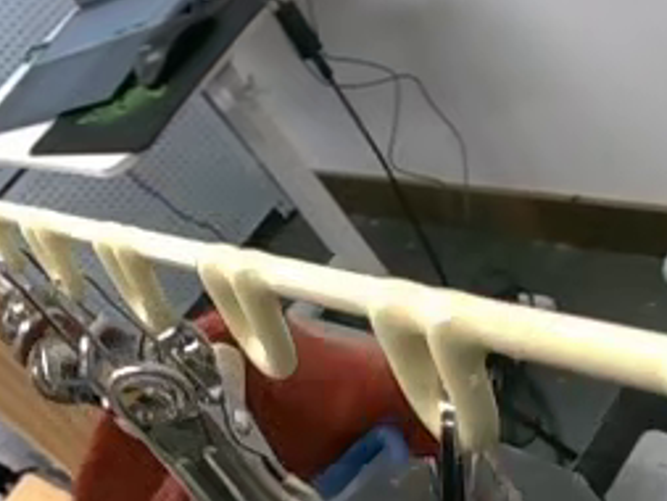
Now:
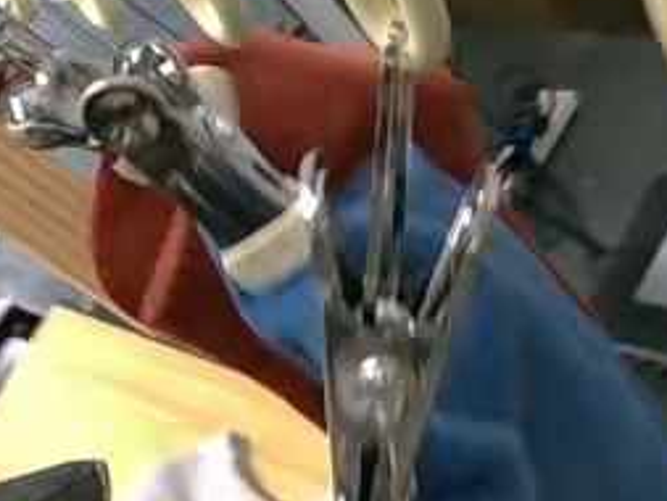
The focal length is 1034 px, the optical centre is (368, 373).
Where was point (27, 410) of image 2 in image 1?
out of view
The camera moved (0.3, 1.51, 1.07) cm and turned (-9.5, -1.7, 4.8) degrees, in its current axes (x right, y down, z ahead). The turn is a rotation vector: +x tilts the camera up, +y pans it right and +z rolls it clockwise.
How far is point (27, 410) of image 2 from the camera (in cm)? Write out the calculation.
Same point in image 1: out of view, so can't triangulate
Depth ~ 62.6 cm
